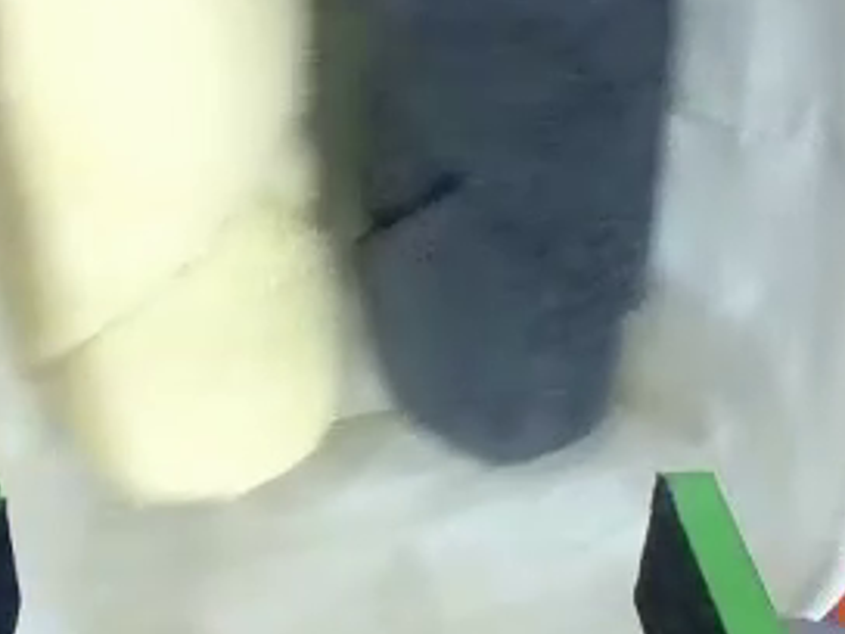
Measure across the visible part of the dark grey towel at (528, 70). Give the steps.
Actual size ≈ 7.0 cm
Edge pixels: (364, 60), (665, 79)
Size in pixels = sqrt((665 - 364)^2 + (79 - 60)^2) = 302 px
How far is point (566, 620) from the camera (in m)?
0.305
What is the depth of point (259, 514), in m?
0.343
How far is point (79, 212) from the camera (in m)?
0.248
